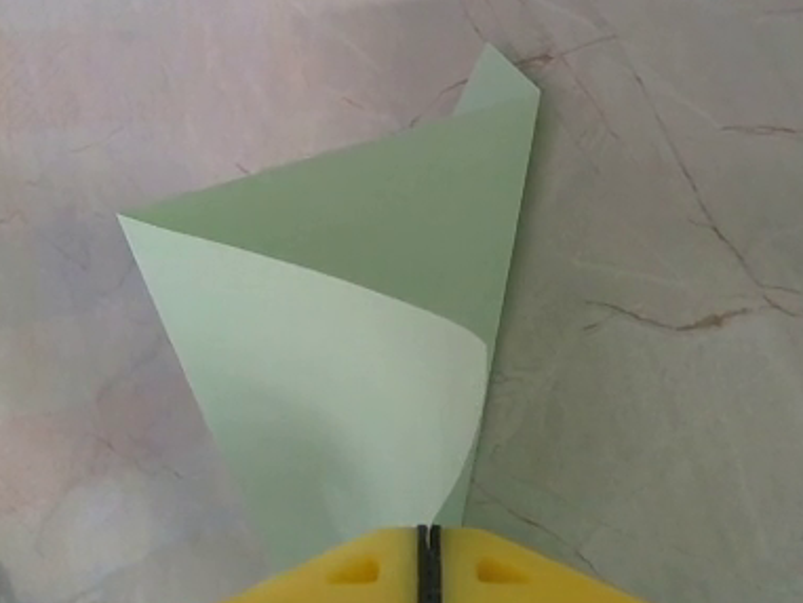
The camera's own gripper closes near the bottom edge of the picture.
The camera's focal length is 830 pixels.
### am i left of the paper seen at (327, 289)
no

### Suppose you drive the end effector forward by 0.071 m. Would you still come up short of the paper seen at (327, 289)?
no

